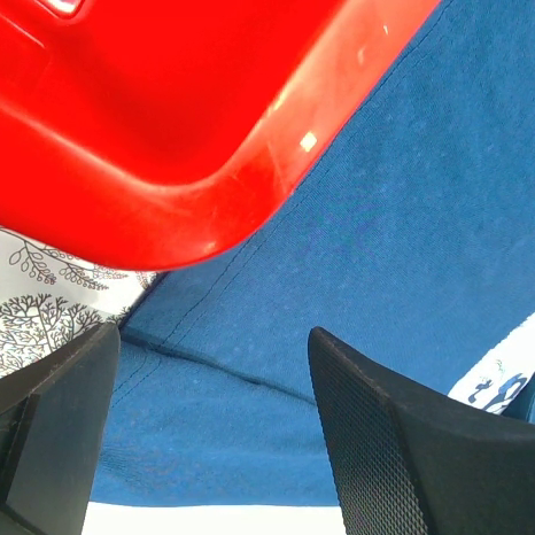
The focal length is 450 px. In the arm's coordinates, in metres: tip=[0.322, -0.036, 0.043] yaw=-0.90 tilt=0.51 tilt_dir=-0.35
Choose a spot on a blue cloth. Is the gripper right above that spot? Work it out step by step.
Blue cloth: at (437, 224)
Where the gripper would land: (179, 289)
Offset right in the image ≈ 0.129 m
Offset up in the image ≈ 0.001 m
Image right, in the arm's axes = (cos(yaw), sin(yaw)) = (cos(-0.90), sin(-0.90)) = (0.622, -0.783)
Image up, in the arm's axes = (-sin(yaw), cos(yaw)) = (0.783, 0.622)
Move = offset right × image right + offset up × image up = 0.129 × (0.622, -0.783) + 0.001 × (0.783, 0.622) = (0.081, -0.100) m
Target = tip + move = (0.322, -0.036) + (0.081, -0.100) = (0.403, -0.136) m
Length of the move = √(0.081² + (-0.100)²) = 0.129 m
Lined up (within 0.02 m)? 0.129 ≥ 0.02, so no
